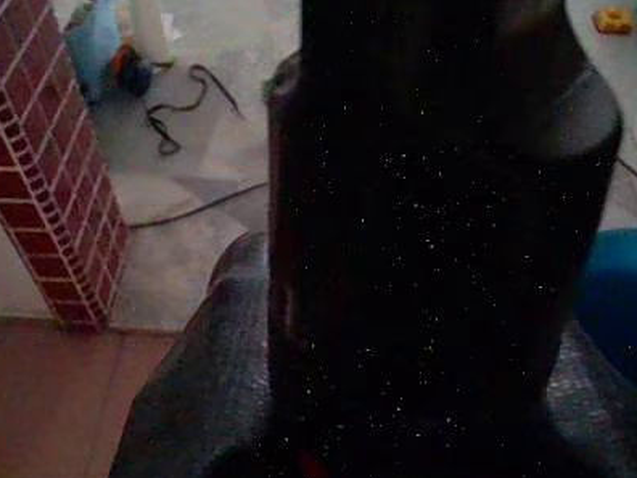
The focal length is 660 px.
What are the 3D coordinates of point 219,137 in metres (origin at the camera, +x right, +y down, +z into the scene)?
(-0.178, -0.182, 1.183)

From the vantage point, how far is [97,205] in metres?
0.889

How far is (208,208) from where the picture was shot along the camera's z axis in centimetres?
107.8

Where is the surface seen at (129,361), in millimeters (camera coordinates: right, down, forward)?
(-260, 168, 914)

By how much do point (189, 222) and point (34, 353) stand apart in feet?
0.974

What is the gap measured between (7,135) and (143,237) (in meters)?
0.411

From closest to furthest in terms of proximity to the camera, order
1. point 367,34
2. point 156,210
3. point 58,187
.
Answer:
point 367,34
point 58,187
point 156,210

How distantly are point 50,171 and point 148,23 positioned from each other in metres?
0.594

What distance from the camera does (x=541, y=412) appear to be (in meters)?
0.061

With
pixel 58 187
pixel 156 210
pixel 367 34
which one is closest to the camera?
pixel 367 34

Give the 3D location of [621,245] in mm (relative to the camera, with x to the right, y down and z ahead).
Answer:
(325, 7, 707)

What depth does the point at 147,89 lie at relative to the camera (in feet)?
4.100

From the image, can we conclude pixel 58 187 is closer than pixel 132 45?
Yes

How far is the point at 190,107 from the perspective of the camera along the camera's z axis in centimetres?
123.6

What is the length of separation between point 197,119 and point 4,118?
0.593 meters

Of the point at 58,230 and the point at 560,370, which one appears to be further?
the point at 58,230

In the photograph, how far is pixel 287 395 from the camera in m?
0.062

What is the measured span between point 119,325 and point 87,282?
0.107 metres

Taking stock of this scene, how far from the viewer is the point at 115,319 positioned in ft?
3.126

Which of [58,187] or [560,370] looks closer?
[560,370]

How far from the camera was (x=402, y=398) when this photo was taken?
0.189ft

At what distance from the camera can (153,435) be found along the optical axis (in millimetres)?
59

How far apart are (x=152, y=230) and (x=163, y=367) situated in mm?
1015
